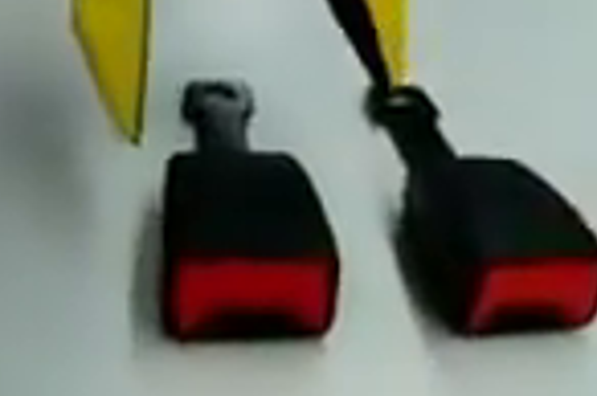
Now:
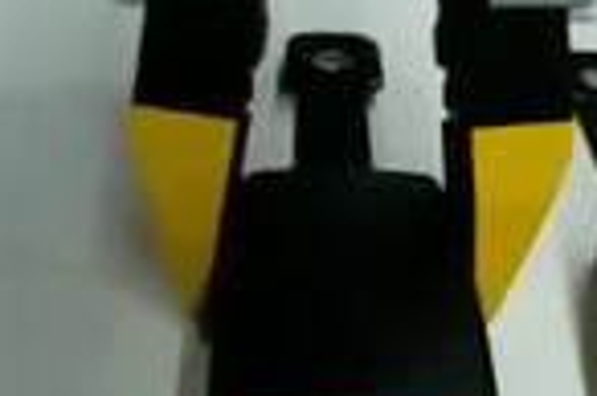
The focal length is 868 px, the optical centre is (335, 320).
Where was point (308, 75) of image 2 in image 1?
[202, 109]
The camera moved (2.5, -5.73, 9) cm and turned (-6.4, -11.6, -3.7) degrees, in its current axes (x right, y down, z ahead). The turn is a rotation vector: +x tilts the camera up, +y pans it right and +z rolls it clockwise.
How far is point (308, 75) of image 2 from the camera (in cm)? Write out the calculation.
Match in image 1: (202, 109)
Lens distortion: too large to triangulate
Depth by eye ~ 24.0 cm
